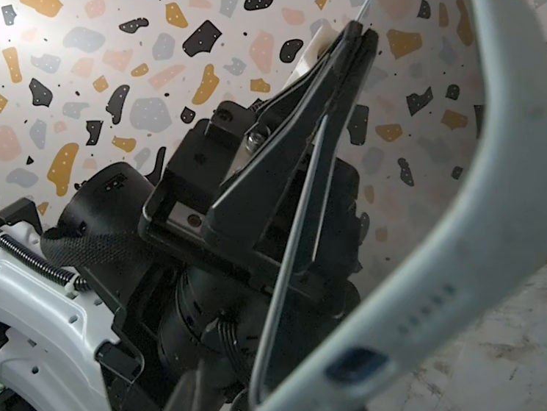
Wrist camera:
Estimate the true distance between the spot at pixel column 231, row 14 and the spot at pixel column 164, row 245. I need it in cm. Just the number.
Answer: 55.2
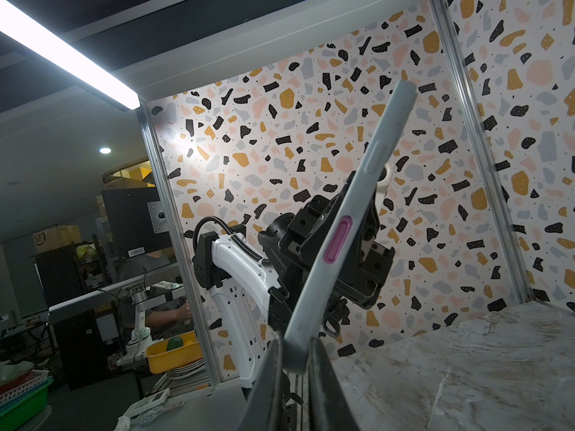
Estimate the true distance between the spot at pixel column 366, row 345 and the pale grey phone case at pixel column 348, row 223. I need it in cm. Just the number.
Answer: 82.3
